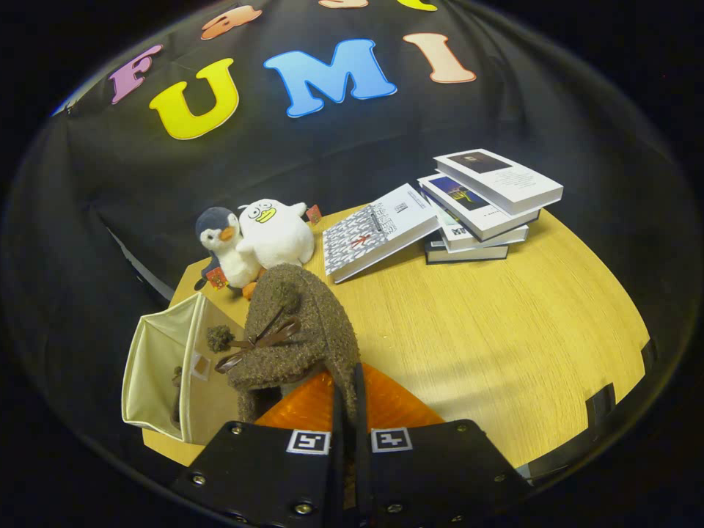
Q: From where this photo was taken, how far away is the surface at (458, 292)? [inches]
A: about 14.9 inches
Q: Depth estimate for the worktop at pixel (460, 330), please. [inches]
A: about 13.0 inches
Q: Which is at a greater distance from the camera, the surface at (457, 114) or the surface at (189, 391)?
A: the surface at (457, 114)
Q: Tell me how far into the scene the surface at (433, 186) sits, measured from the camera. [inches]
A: about 19.0 inches
